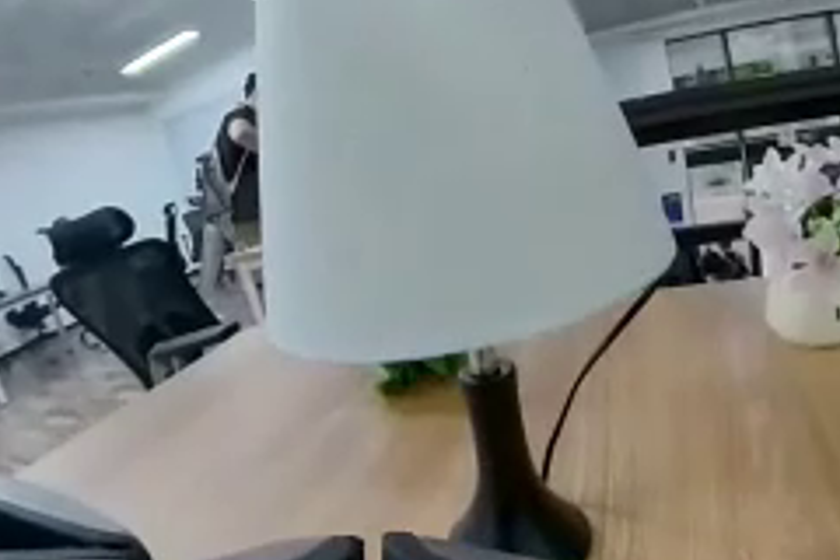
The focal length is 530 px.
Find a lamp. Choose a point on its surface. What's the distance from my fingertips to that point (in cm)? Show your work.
Where the fingertips would meet: pixel (336, 526), depth ≈ 10.7 cm
Lamp: pixel (446, 162), depth ≈ 19.4 cm
Forward = object depth − fingertip depth = 19.4 − 10.7 = 8.7 cm
Right of the fingertips ≈ 3.6 cm
Down from the fingertips ≈ -9.6 cm
Total distance = √(forward² + right² + down²) = √(8.7² + 3.6² + (-9.6)²) = 13.4 cm
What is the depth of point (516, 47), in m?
0.20
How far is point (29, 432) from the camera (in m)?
3.22
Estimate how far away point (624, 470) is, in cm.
39.0
